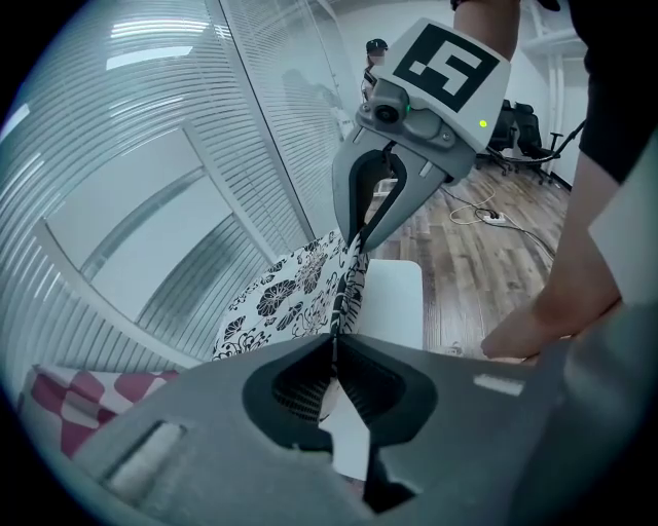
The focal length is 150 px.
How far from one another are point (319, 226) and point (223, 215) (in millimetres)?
584

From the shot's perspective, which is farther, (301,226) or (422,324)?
(301,226)

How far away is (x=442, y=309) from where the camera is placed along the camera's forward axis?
59.0 centimetres

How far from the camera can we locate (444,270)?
71.3 cm

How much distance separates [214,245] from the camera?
1.207 ft

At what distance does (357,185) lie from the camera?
0.15 meters

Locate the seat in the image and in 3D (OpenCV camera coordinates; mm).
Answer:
(396, 299), at (121, 77, 268)

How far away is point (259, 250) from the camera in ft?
1.34

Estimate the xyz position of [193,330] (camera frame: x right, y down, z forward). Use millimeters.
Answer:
(-363, 193, 306)

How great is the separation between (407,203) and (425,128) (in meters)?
0.07

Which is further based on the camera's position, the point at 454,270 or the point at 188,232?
the point at 454,270

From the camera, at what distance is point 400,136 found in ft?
0.36

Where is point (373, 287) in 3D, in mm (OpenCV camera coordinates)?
(85, 59, 298)

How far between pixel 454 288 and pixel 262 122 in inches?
42.87

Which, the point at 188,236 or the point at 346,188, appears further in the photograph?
the point at 188,236

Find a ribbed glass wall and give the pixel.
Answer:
[134, 98]

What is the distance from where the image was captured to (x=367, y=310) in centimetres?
26.6

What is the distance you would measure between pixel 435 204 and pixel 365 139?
4.330 feet

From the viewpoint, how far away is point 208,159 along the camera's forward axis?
0.26 meters

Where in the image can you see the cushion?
[284, 299]
